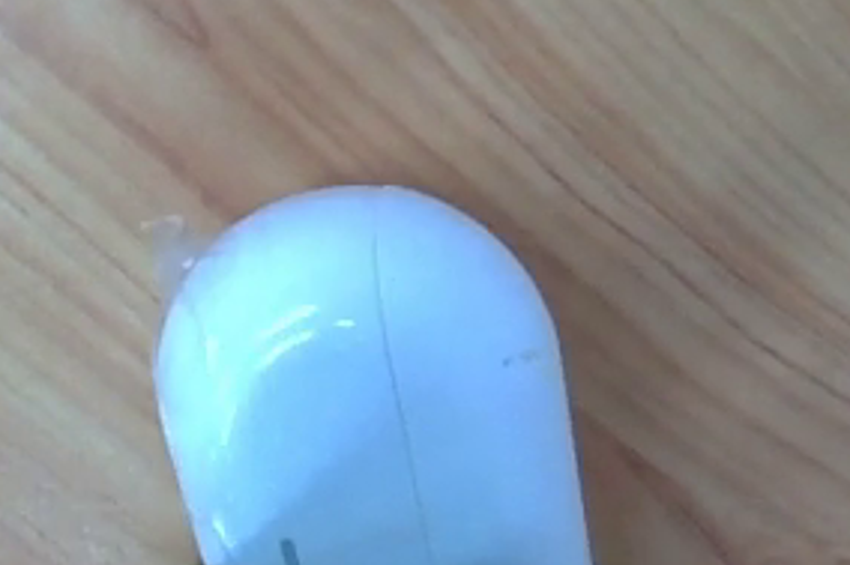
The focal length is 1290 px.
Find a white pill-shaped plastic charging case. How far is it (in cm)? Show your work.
Position in the image: (363, 396)
Edge pixels: (194, 534), (573, 458)
Size in pixels = √((573 - 194)² + (534 - 458)²) = 387 px
True size ≈ 3.8 cm
Distance from the camera = focal length · true size / size in pixels = 1290 · 3.8 / 387 = 12.7 cm
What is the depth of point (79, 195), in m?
0.132
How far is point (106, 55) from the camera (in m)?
0.126
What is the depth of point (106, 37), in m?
0.126
